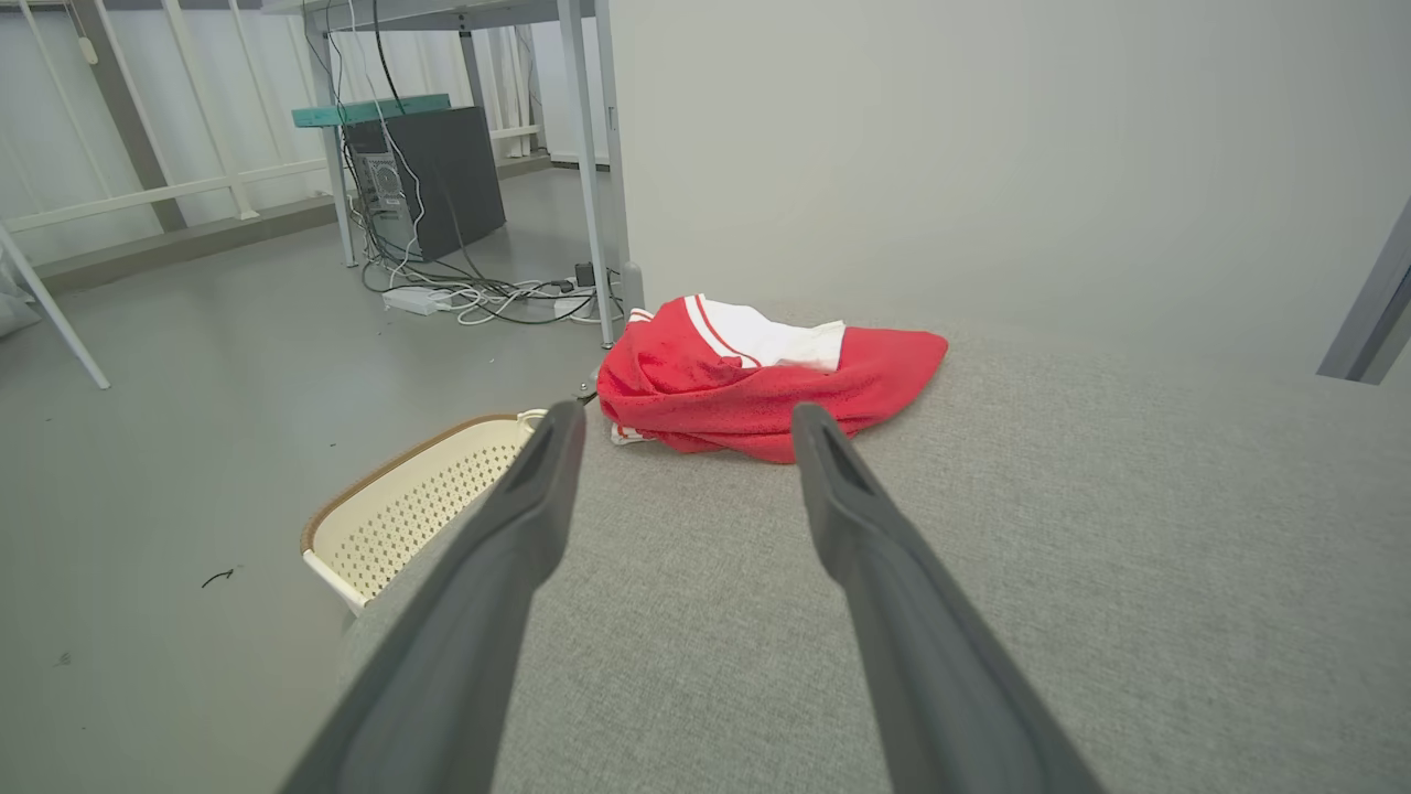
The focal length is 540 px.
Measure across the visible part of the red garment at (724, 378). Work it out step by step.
Actual span ≈ 18.2 cm
Endpoints: (605, 361), (907, 404)
Apparent span = √((907 − 605)² + (404 − 361)²) = 305 px
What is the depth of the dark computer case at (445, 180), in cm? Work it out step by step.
Actual span ≈ 47.2 cm
Endpoints: (361, 198), (495, 171)
Apparent span = √((495 − 361)² + (198 − 171)²) = 137 px
Distance = focal length × actual span ÷ apparent span = 540 × 47.2 ÷ 137 = 186.0 cm
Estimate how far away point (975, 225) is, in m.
0.703
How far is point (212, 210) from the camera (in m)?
2.183
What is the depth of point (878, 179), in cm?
73.8
